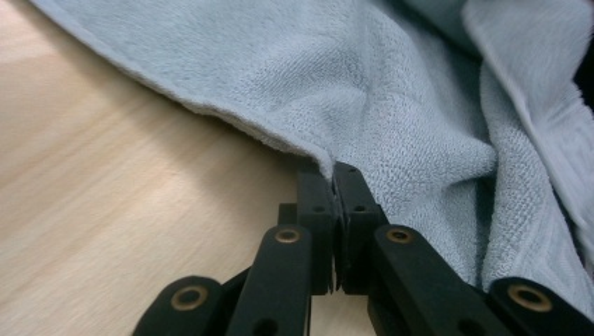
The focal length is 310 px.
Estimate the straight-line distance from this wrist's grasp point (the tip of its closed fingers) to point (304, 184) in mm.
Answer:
21

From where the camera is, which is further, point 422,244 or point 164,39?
point 164,39

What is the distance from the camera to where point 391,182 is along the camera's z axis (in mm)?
114

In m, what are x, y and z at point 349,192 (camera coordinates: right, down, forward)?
(0.015, 0.007, 0.086)

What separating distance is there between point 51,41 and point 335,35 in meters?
0.132

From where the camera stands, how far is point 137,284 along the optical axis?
0.099 metres

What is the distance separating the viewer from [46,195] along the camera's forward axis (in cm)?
10.1

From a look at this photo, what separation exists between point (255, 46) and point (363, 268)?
120 mm

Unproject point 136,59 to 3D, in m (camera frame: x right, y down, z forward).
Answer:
(-0.062, -0.042, 0.116)

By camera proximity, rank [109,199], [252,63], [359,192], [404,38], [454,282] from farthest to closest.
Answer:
[404,38] → [252,63] → [109,199] → [359,192] → [454,282]

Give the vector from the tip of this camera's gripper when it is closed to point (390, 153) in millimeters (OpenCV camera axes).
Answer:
(28, -14, 10)

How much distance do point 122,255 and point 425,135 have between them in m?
0.129

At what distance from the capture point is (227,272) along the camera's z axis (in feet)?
0.365

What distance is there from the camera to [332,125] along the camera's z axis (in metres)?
0.134

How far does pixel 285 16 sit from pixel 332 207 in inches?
5.16

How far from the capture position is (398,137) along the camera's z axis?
0.430ft

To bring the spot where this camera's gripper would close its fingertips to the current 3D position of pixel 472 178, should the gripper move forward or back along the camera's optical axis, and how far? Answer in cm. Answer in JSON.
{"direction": "forward", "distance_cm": 4.0}

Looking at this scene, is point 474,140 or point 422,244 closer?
point 422,244

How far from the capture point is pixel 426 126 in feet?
0.470

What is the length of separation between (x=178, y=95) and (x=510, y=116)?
0.167m

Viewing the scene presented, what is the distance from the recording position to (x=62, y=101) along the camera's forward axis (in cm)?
11.6

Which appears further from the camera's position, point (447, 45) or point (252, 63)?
point (447, 45)

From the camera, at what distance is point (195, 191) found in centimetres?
12.0

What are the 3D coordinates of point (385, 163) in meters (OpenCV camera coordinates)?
(0.035, -0.002, 0.119)

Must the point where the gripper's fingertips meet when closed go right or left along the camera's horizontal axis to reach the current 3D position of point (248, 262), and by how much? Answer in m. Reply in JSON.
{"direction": "left", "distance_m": 0.028}

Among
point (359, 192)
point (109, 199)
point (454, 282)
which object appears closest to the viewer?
point (454, 282)

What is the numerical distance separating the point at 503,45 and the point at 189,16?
0.542 ft
